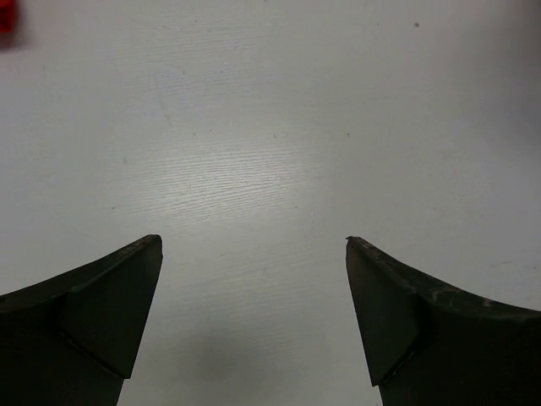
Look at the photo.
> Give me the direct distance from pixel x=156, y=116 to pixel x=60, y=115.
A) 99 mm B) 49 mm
A
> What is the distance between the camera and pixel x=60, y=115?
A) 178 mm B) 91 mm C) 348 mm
C
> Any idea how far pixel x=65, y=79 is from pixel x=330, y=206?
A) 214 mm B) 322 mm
B
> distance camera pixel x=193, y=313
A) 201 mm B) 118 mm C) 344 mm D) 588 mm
C
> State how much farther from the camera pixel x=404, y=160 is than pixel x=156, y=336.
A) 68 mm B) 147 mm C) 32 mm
A
